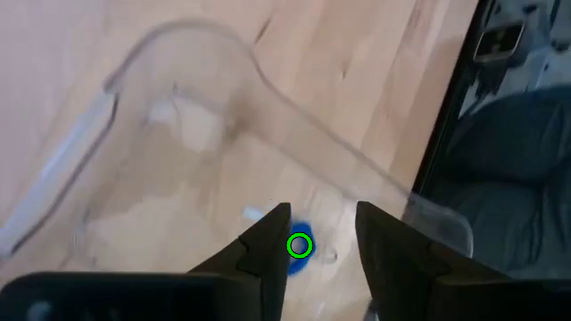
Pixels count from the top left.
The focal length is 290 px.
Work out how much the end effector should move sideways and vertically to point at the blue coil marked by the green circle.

left by 0.0 cm / down by 10.8 cm

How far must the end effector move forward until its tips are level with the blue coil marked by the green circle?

13.0 cm

